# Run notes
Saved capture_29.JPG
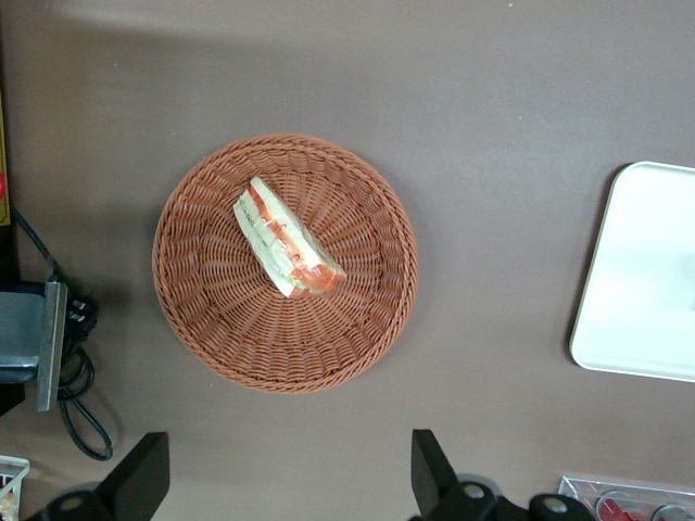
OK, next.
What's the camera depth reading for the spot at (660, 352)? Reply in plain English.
The range from the camera to the spot at (660, 352) is 54.9 cm.
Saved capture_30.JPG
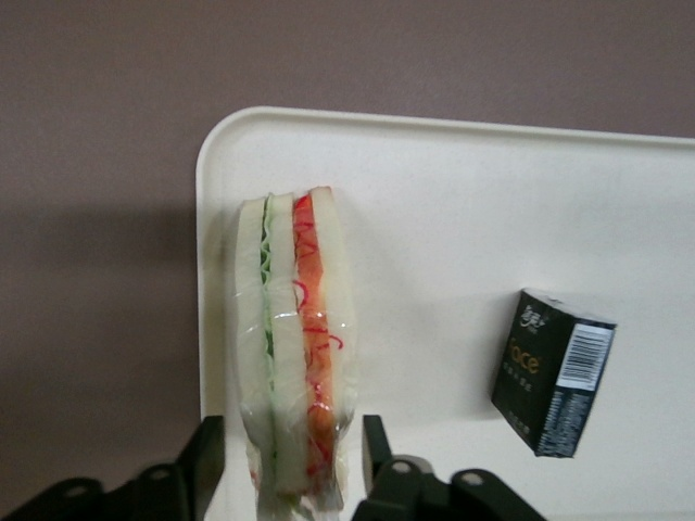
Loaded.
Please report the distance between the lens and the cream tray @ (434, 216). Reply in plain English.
In camera coordinates, the cream tray @ (434, 216) has a depth of 23.5 cm.
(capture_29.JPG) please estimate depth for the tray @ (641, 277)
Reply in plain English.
Looking through the camera, the tray @ (641, 277) is about 52.8 cm away.
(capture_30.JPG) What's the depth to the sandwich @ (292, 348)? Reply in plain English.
The sandwich @ (292, 348) has a depth from the camera of 14.6 cm.
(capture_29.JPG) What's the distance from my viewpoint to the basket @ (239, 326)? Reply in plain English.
Relative to the camera, the basket @ (239, 326) sits at a depth of 52.5 cm.
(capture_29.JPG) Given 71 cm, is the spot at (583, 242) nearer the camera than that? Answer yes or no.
yes
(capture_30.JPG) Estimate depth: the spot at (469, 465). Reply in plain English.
The distance from the camera to the spot at (469, 465) comes out to 26.7 cm.
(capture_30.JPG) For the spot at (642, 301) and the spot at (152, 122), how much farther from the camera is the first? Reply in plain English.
Taking the spot at (152, 122) as the reference, the spot at (642, 301) is farther away by 4.6 cm.
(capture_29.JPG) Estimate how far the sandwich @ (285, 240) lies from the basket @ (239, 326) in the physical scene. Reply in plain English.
In the real scene, the basket @ (239, 326) and the sandwich @ (285, 240) are separated by 17.0 cm, point to point.
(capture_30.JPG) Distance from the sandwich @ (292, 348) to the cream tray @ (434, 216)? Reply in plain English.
The direct distance between the cream tray @ (434, 216) and the sandwich @ (292, 348) works out to 12.5 cm.
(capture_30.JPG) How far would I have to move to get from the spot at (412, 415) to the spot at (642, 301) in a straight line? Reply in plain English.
The 3D distance between the spot at (412, 415) and the spot at (642, 301) comes to 15.9 cm.
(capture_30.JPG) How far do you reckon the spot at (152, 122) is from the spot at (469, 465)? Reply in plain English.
The segment joining the spot at (152, 122) and the spot at (469, 465) has a length of 27.2 cm.
